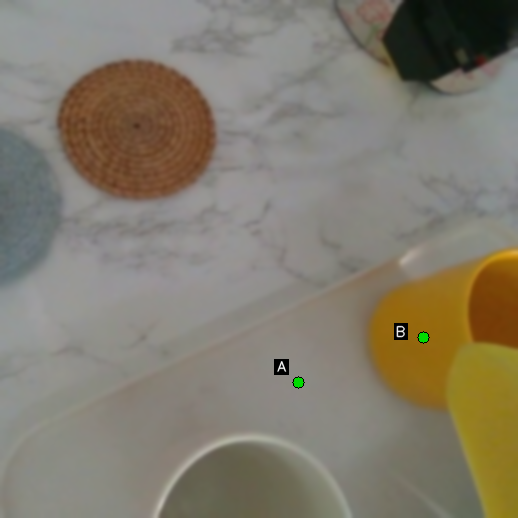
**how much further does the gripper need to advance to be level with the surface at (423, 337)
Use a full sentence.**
Counting only the direction the gripper points, the surface at (423, 337) is ahead of the jaw tips by 5.0in.

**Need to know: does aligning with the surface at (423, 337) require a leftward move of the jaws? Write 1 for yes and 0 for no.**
0

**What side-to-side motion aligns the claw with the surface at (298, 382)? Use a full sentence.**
Measured left/right from the fingertips, the surface at (298, 382) sits 2.3in right.

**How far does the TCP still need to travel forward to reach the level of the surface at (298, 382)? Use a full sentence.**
The remaining forward travel before the fingers are even with the surface at (298, 382) is 5.7in.

